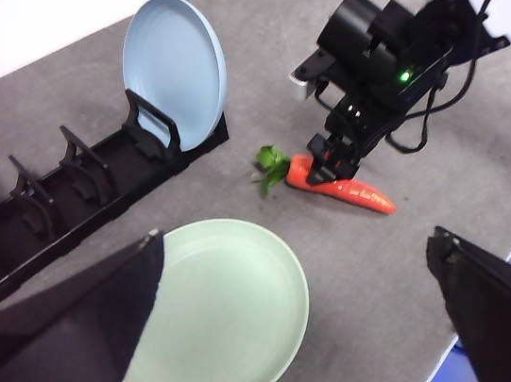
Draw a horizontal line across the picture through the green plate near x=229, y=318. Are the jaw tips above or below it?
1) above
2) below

1

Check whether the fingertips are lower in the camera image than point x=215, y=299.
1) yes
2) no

2

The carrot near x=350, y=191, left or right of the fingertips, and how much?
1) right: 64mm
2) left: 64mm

1

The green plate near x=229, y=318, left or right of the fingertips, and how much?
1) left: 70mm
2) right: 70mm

1

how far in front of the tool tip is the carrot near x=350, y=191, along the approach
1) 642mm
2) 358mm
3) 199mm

2

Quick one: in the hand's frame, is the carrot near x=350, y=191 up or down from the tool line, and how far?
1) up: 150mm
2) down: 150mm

2

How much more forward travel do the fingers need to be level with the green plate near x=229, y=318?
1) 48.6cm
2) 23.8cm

2

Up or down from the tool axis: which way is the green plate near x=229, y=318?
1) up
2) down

2

